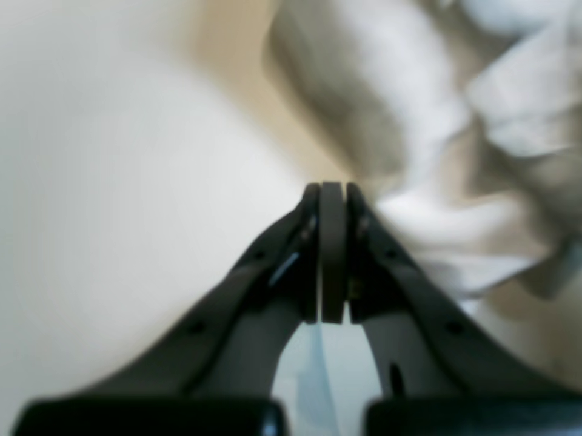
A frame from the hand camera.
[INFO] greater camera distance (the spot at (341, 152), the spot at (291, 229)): The spot at (341, 152)
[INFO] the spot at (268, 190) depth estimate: 17.4 centimetres
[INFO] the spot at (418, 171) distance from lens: 15.0 centimetres
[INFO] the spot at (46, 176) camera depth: 16.5 centimetres
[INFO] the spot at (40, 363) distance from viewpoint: 15.3 centimetres
